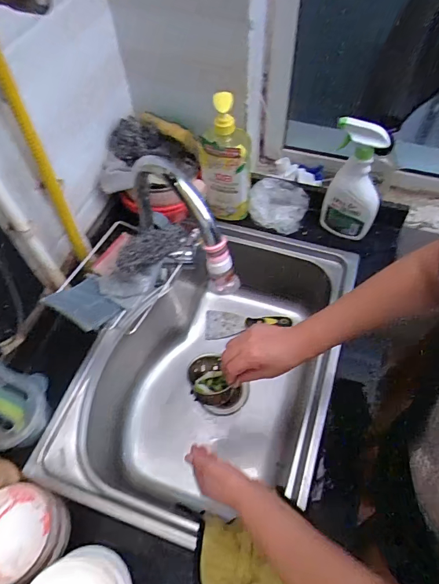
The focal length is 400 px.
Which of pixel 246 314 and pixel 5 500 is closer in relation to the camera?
pixel 5 500

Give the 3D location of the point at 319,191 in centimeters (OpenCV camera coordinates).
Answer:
(21.6, -21.8, 87.0)

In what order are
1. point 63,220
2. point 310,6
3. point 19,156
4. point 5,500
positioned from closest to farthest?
1. point 5,500
2. point 19,156
3. point 63,220
4. point 310,6

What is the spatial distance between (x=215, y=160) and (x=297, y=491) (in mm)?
579

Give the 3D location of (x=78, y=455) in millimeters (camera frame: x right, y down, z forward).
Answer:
(-222, 257, 635)

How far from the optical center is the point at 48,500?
0.541 m

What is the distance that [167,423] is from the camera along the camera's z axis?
0.909m

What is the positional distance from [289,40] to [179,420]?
0.827 m

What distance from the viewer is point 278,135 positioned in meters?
0.993

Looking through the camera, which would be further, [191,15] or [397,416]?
[191,15]

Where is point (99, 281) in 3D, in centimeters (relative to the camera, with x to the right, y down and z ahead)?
(-19.0, -1.6, 64.3)

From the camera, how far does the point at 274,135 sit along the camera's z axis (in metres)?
0.986

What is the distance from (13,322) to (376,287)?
567 millimetres

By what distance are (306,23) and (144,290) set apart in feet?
1.979

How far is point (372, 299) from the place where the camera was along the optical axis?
52.9 centimetres

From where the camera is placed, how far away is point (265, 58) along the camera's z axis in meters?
0.793

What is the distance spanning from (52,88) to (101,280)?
1.204 ft

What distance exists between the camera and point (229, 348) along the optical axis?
569 mm

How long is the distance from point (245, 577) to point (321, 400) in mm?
271

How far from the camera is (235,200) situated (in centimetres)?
84.0

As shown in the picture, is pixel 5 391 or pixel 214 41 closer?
pixel 5 391

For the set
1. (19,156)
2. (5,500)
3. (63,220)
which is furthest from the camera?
(63,220)

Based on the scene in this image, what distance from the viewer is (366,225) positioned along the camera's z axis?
802 mm
